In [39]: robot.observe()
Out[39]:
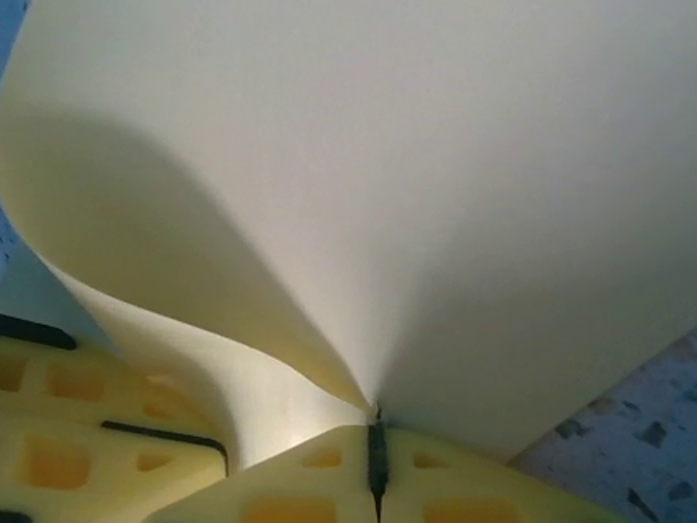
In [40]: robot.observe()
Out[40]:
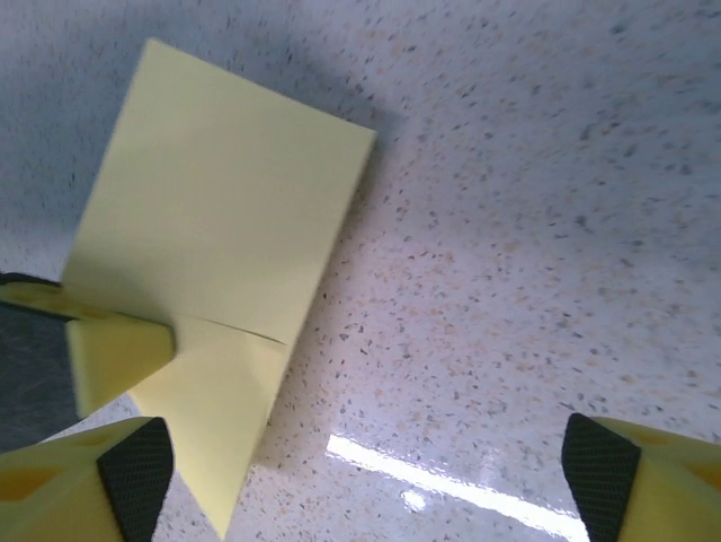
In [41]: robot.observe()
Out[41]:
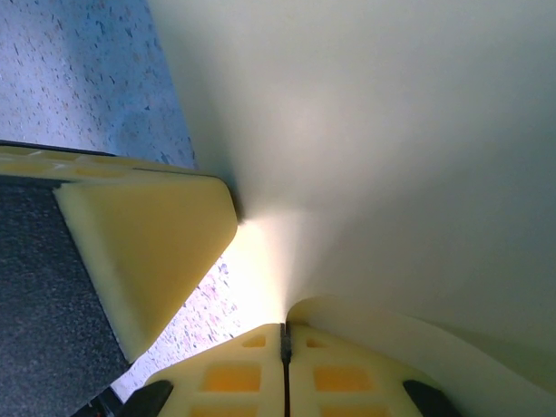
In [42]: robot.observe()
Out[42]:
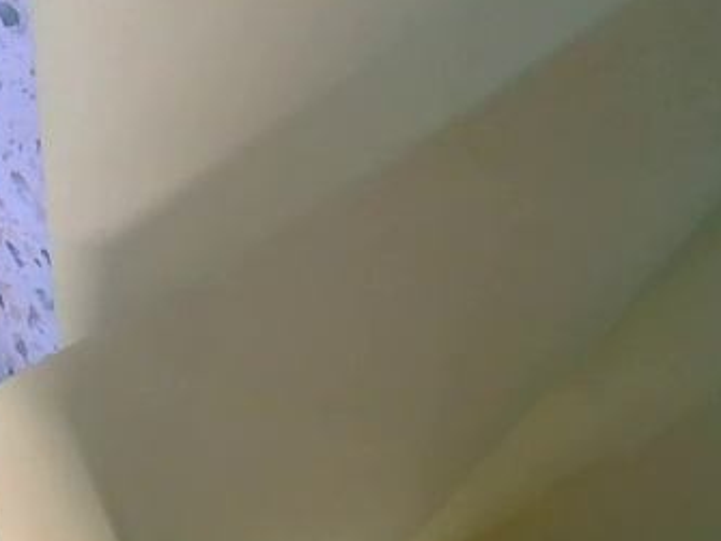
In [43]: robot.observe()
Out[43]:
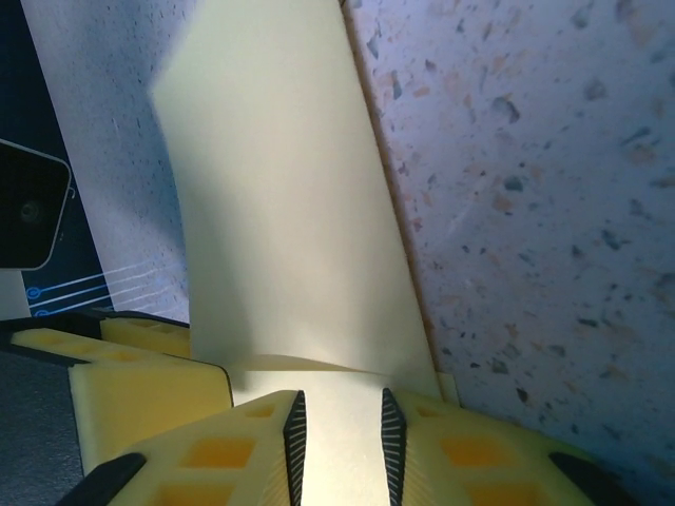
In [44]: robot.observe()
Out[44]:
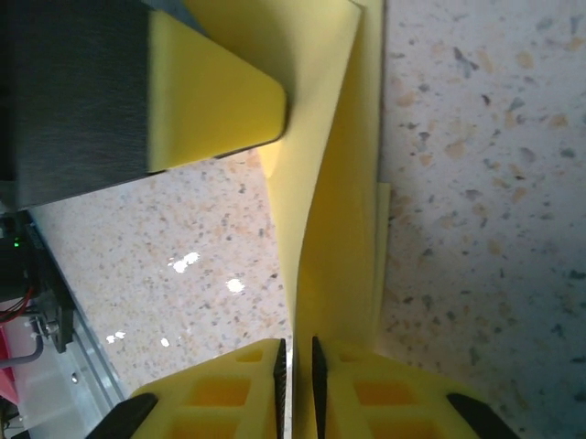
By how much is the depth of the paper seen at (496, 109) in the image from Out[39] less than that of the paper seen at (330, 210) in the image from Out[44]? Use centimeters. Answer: 3.2
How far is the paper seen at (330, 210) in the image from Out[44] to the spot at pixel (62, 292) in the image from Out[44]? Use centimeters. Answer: 31.3
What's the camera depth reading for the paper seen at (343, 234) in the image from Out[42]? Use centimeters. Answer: 7.7
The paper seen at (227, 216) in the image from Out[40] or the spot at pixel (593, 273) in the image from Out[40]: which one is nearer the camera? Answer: spot at pixel (593, 273) in the image from Out[40]
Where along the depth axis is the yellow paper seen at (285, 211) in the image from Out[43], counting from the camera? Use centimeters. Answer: 11.1
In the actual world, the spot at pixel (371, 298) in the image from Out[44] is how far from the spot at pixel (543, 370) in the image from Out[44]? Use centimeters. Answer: 3.9
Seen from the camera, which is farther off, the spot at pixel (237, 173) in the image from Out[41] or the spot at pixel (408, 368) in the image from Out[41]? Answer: spot at pixel (237, 173) in the image from Out[41]
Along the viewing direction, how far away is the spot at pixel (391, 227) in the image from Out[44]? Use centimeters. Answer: 9.0
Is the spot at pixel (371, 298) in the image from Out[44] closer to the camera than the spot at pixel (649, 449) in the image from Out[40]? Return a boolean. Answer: False
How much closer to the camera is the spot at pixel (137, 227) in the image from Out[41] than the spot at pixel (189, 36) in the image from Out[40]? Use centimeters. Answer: 18.5
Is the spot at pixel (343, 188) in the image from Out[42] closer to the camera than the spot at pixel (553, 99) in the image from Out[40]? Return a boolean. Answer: True
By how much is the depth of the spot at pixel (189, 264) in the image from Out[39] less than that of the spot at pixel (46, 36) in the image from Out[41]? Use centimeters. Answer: 3.9
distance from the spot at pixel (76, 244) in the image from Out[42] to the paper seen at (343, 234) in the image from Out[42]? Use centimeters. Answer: 4.0
